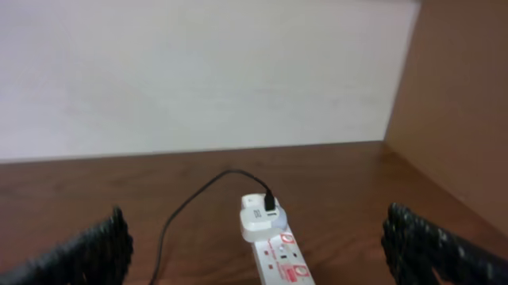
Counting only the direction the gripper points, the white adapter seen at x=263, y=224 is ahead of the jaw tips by 0.213 metres.
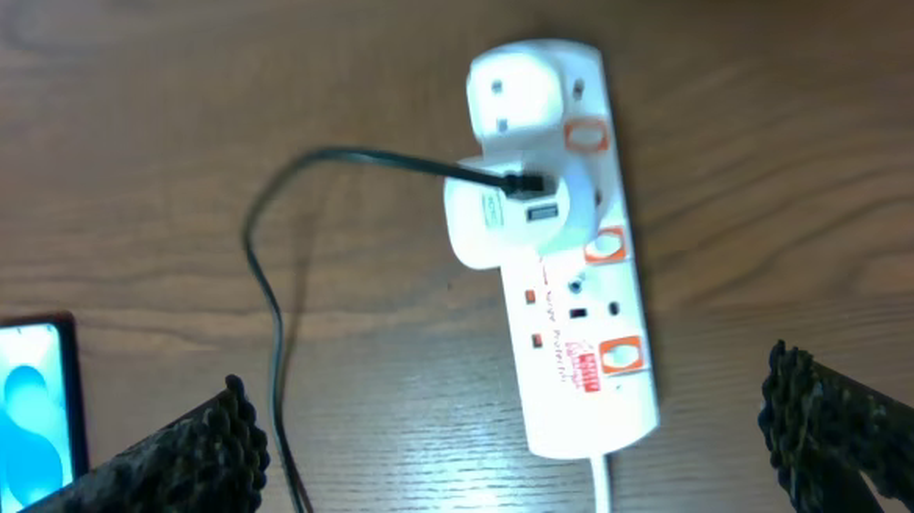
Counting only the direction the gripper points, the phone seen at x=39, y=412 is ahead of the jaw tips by 0.190 metres.
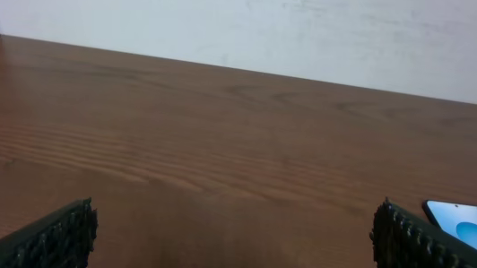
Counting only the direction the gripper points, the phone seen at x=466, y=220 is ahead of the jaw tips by 0.164 metres.
